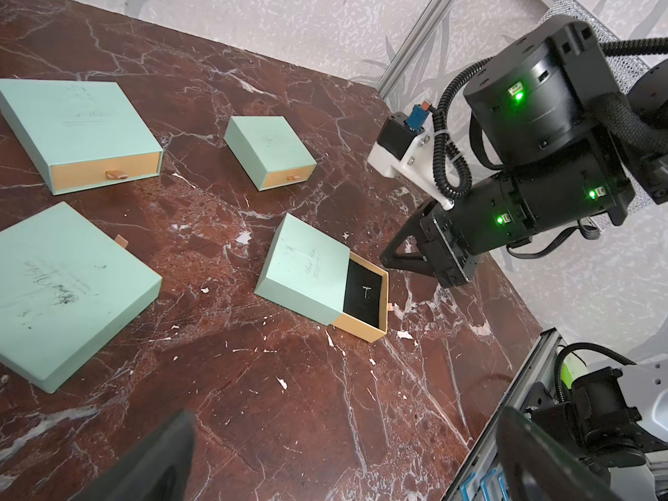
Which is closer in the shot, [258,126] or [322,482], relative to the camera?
[322,482]

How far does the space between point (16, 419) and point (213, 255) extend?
0.575 feet

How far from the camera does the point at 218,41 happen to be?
1.822 feet

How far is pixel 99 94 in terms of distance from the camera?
0.311 metres

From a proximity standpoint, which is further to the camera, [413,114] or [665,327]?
[665,327]

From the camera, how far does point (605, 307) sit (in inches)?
23.72

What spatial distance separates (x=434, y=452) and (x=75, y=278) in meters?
0.378

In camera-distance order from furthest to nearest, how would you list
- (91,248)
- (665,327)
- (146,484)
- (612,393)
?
(665,327) > (612,393) > (91,248) > (146,484)

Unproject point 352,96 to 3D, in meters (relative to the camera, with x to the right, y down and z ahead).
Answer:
(0.045, -0.346, 0.732)

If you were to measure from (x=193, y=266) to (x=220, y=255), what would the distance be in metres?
0.031

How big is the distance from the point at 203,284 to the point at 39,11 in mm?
371

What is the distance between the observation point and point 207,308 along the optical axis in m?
0.295

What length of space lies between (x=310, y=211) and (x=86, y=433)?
317 mm

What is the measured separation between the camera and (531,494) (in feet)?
0.257

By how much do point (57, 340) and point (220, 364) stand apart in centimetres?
11.4

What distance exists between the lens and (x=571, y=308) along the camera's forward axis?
2.116ft

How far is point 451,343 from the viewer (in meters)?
0.458

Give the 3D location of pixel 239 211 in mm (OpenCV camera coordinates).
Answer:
(-114, -44, 375)

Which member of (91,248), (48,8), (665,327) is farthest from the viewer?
(665,327)

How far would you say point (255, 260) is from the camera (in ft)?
1.149

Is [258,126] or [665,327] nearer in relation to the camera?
[258,126]

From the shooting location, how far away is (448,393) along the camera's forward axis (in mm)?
400

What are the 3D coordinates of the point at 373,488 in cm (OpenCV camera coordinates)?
(3.8, 21.3, 28.7)
